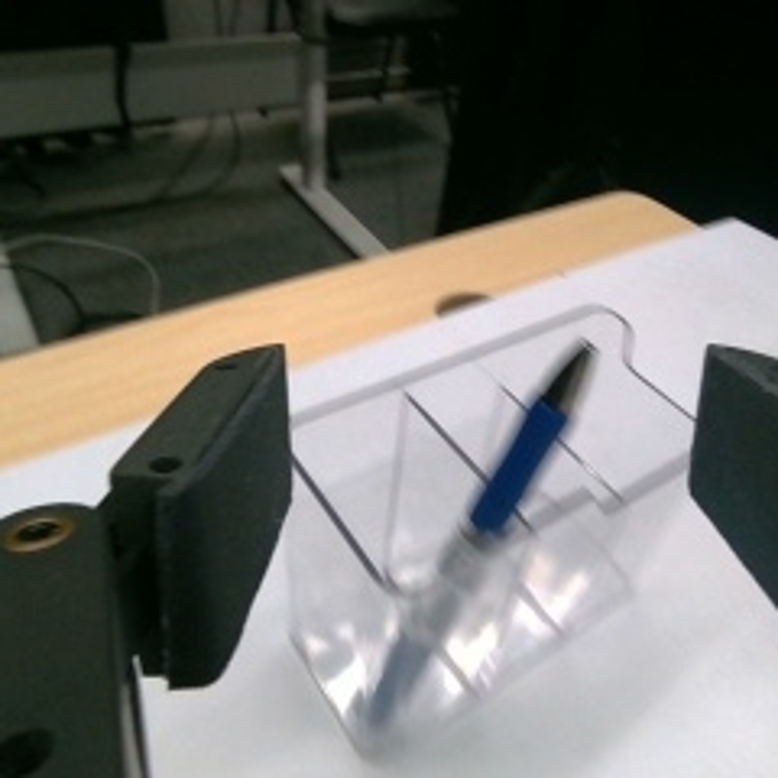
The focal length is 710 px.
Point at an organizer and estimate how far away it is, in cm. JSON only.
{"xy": [429, 614], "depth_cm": 17.5}
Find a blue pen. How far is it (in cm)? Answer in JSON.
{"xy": [484, 533], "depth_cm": 17.1}
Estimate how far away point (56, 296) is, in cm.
140.2
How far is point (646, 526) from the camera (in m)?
0.24
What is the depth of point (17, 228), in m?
1.56
